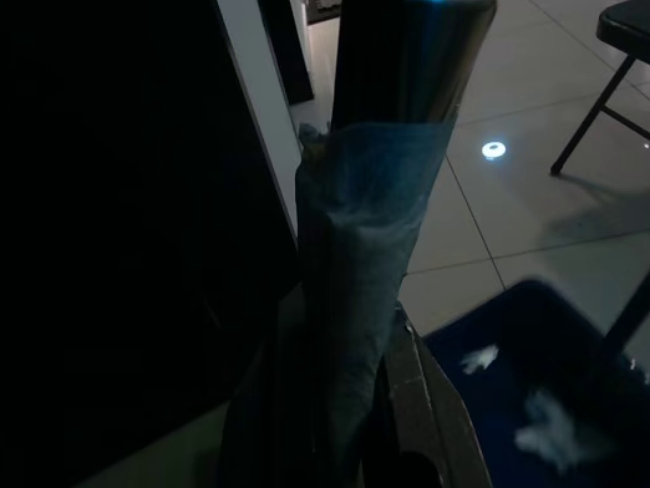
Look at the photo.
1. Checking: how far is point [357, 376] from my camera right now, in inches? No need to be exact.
3
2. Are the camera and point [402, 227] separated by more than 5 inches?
no
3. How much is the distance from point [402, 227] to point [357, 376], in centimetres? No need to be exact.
2
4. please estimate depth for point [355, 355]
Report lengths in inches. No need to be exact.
3
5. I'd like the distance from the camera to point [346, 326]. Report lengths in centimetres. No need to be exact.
7
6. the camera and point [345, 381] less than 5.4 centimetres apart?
no
